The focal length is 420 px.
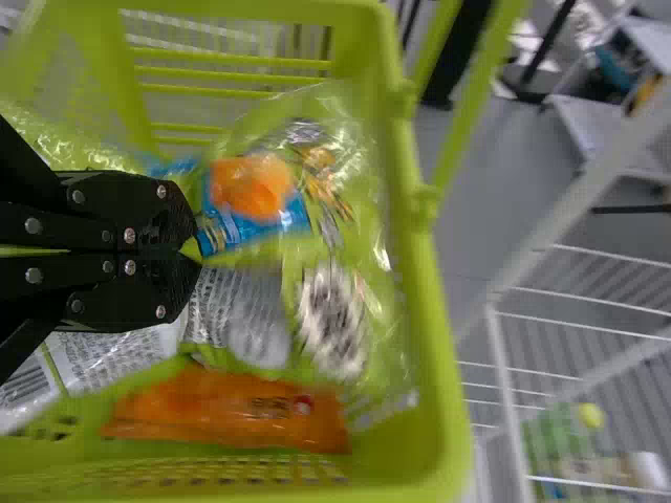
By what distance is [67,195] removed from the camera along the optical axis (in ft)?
0.36

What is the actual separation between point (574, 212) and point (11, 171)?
37.8cm

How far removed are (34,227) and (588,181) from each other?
0.36 metres

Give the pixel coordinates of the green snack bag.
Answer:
(315, 253)

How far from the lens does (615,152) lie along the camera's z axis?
309mm

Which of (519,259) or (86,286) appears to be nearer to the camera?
(86,286)

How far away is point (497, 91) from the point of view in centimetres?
219.2

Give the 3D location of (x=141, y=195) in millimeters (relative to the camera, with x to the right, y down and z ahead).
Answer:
(-66, -18, 136)

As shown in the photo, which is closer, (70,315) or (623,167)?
(70,315)

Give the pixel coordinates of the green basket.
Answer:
(435, 346)

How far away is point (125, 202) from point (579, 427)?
2.075 feet

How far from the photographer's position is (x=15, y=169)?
0.10 meters

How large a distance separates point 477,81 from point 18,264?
192 mm

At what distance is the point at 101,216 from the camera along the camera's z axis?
0.12m

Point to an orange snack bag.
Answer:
(231,412)

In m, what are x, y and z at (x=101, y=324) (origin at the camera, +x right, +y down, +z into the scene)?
(-0.072, 0.023, 0.123)

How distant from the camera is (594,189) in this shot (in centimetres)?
33.1

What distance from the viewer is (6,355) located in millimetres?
98

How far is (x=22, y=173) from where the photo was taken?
0.325 feet
